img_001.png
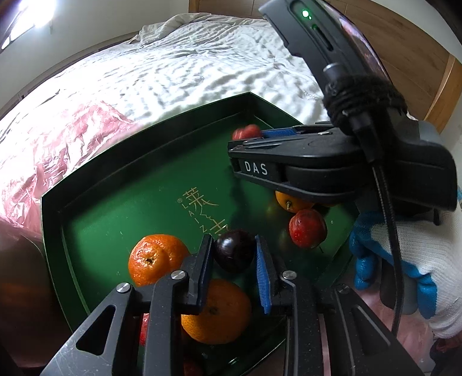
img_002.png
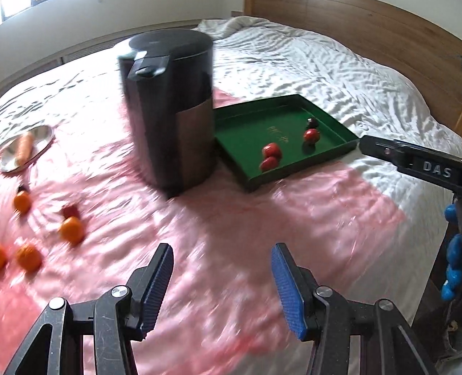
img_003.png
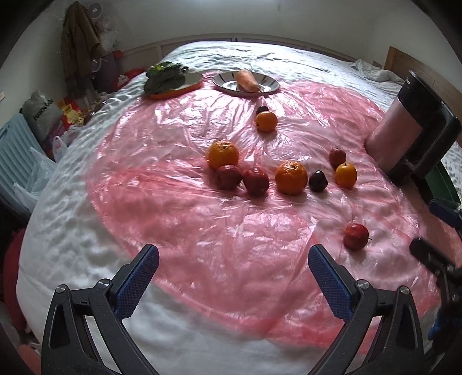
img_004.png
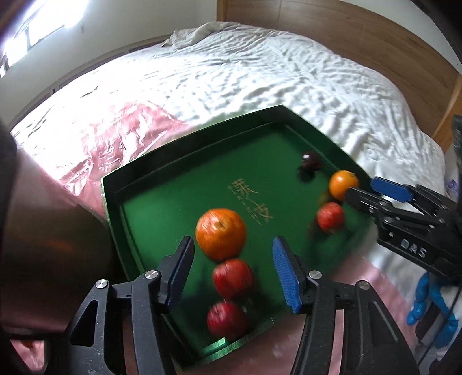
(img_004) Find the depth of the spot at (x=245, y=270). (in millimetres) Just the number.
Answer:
131
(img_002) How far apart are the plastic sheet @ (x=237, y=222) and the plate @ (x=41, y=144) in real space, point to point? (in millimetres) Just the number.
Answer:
560
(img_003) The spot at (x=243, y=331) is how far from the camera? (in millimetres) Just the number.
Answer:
122
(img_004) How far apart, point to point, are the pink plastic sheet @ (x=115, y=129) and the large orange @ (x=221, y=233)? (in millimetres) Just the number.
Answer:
267
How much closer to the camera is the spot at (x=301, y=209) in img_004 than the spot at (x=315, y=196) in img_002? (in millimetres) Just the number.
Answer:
133
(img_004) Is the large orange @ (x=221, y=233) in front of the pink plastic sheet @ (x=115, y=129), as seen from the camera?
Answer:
yes
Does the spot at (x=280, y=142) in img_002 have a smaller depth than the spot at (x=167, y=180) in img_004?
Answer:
no
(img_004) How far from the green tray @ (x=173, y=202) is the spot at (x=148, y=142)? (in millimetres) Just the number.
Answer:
109
